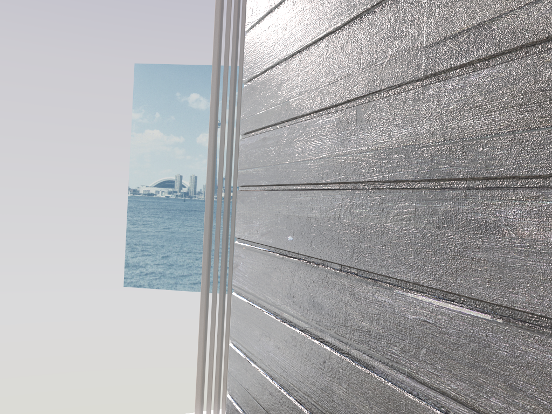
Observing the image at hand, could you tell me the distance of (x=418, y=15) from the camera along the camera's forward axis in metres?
0.60

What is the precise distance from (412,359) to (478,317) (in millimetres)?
121

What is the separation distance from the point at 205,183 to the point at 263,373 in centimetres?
3036

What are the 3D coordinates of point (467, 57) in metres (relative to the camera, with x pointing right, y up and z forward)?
(0.21, 0.16, 0.52)

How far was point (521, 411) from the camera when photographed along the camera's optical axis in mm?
442

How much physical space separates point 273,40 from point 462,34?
0.55 m

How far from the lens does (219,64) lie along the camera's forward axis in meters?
1.65

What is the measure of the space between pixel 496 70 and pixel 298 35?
49cm

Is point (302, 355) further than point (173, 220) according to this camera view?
No

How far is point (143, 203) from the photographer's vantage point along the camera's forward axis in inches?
1234

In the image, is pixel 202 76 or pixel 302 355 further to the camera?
pixel 202 76

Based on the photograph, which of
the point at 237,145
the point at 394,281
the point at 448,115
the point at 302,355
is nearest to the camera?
the point at 448,115

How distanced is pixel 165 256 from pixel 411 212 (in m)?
31.7

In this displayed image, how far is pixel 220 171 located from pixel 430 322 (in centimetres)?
116

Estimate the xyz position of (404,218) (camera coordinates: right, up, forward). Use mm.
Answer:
(162, -15, 604)

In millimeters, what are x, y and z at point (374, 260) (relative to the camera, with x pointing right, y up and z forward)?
(136, -74, 655)

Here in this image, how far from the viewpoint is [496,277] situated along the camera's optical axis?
0.47 metres

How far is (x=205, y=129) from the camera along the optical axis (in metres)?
30.9

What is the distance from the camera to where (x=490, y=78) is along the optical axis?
0.49 m

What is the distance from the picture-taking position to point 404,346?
23.3 inches

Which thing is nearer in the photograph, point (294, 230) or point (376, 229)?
point (376, 229)

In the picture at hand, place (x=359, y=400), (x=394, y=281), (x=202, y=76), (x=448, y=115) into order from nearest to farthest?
(x=448, y=115), (x=394, y=281), (x=359, y=400), (x=202, y=76)

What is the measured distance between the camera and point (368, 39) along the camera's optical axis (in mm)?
692
